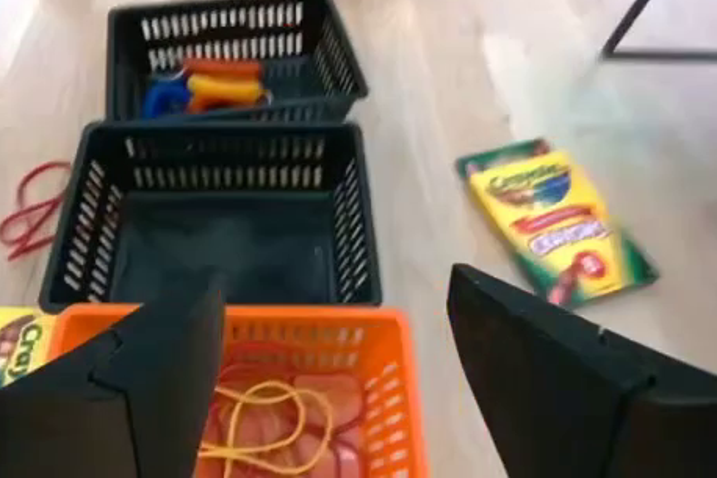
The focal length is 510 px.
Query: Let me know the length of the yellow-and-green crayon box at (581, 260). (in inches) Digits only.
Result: 4.4
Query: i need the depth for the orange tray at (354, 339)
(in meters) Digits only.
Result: 0.232
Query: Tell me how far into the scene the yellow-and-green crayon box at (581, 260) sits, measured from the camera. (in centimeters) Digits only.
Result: 29.2
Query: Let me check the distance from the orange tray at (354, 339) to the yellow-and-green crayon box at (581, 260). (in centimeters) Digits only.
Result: 15.5
